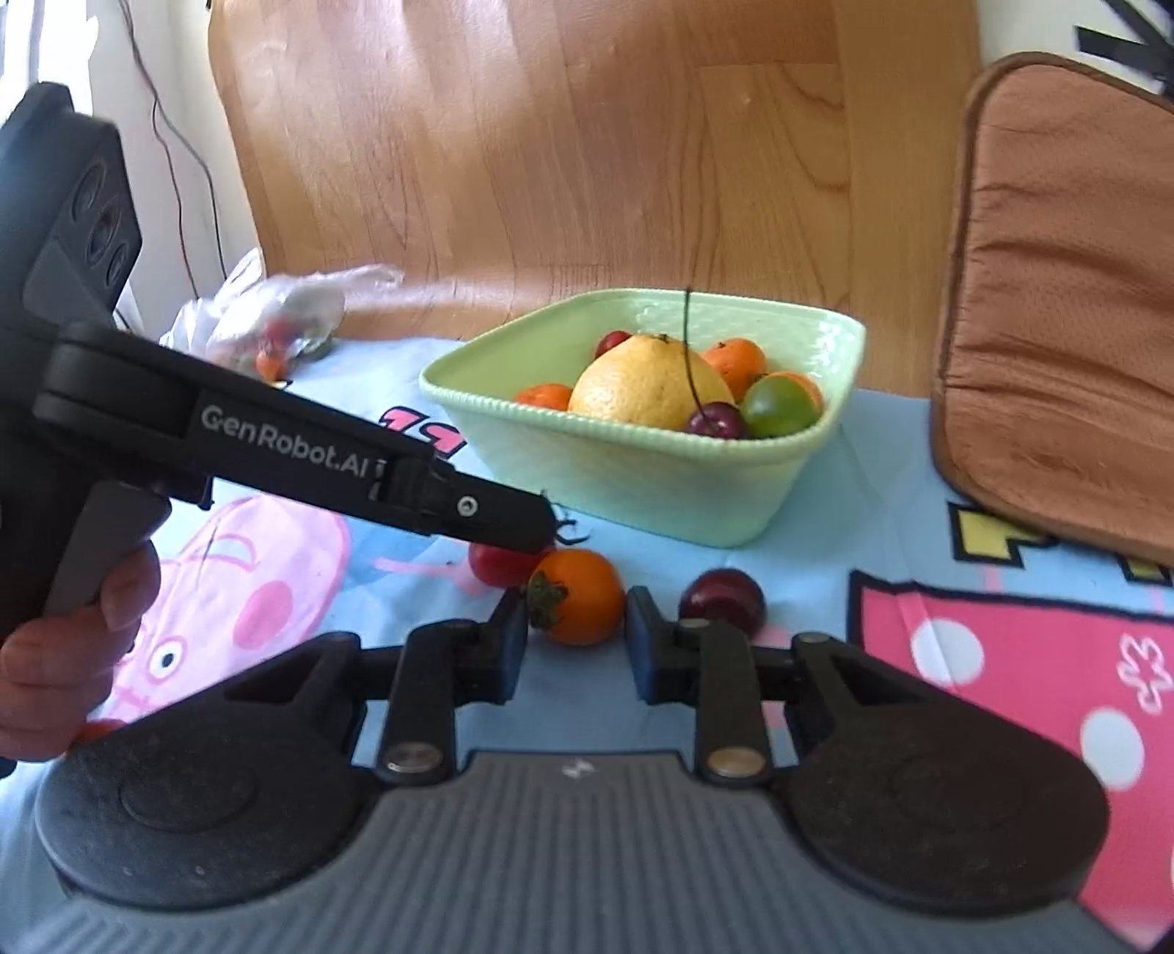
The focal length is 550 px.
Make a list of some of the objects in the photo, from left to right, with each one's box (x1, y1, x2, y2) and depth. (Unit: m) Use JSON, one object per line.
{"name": "clear plastic bag", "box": [161, 250, 403, 382], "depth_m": 0.426}
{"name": "brown wooden board", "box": [210, 0, 978, 396], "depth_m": 0.370}
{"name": "orange fruit", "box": [255, 349, 288, 384], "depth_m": 0.426}
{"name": "red cherry tomato", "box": [263, 316, 300, 354], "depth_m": 0.439}
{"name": "light green basket", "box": [420, 289, 866, 547], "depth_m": 0.170}
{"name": "red cherry tomato", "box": [468, 543, 554, 589], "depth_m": 0.171}
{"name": "orange fruit", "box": [514, 383, 572, 412], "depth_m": 0.240}
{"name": "orange fruit", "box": [527, 548, 625, 647], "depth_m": 0.136}
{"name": "yellow pear", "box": [568, 335, 734, 431], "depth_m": 0.190}
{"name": "orange fruit", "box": [702, 338, 767, 402], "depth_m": 0.269}
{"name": "green lime", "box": [740, 376, 820, 439], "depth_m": 0.177}

